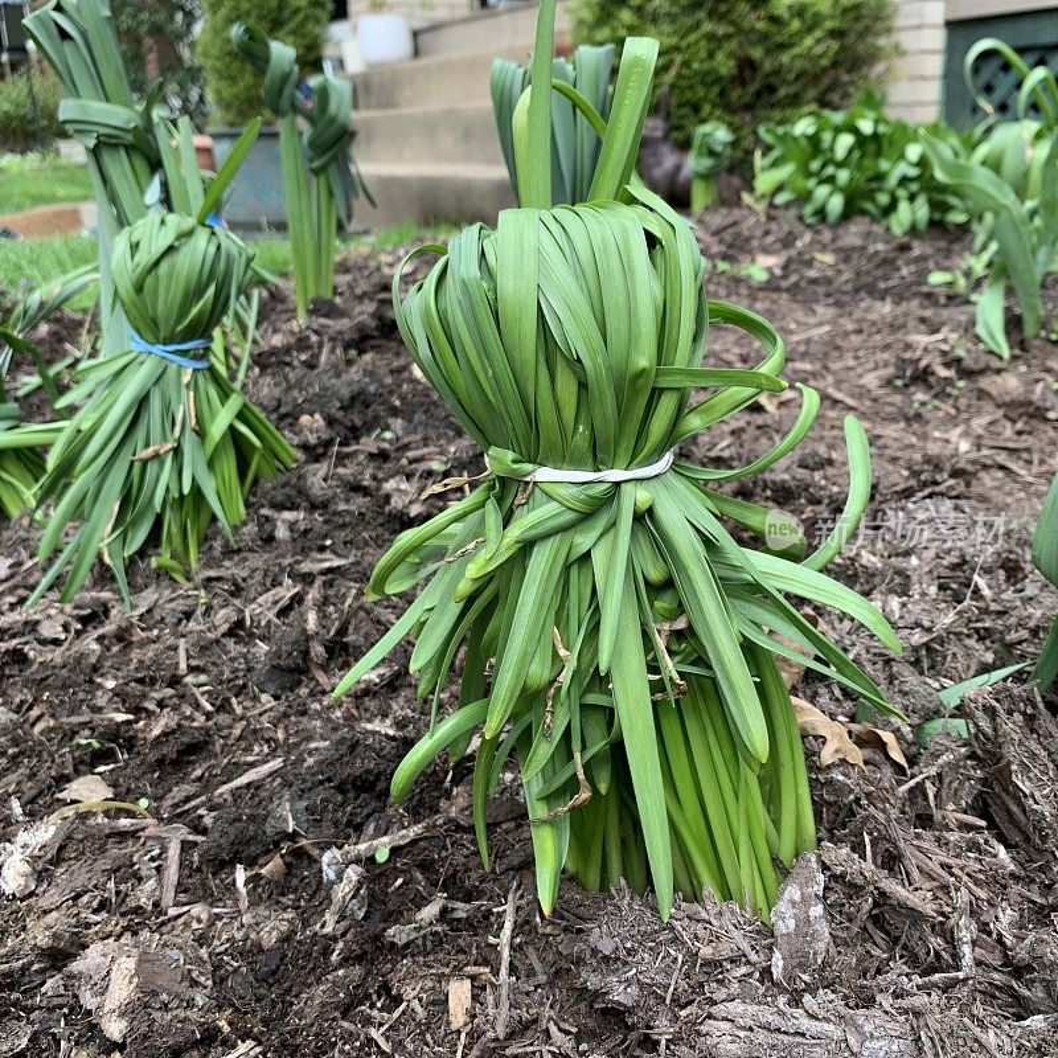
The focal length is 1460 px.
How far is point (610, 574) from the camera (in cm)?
124.2
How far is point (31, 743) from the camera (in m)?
1.524
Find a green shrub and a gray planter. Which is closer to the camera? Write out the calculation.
Green shrub: at (857, 169), depth ≈ 265.6 cm
Gray planter: at (254, 181), depth ≈ 319.4 cm
Depths: 265.6 < 319.4
Closer: green shrub
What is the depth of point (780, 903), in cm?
129.7
